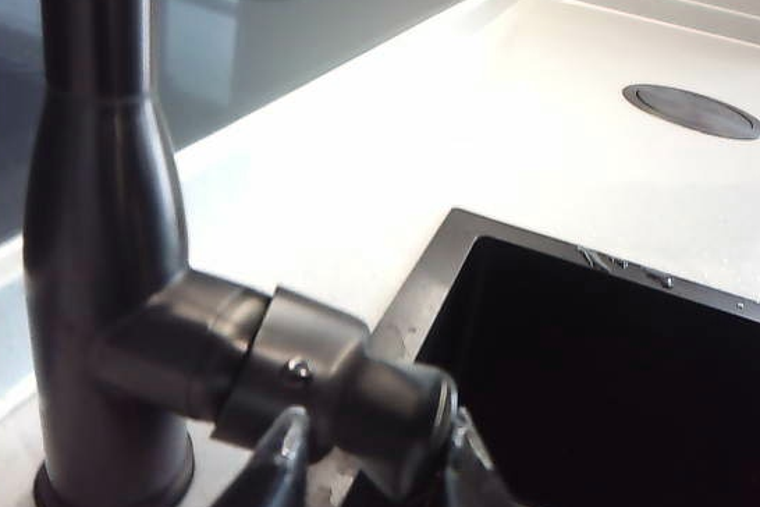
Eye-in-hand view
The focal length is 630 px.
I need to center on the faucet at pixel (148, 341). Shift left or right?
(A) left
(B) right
A
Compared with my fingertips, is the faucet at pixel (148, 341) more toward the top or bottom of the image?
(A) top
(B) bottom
A
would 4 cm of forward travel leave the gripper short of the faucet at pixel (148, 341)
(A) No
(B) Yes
B
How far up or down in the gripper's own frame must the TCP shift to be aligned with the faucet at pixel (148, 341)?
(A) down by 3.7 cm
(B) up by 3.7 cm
A
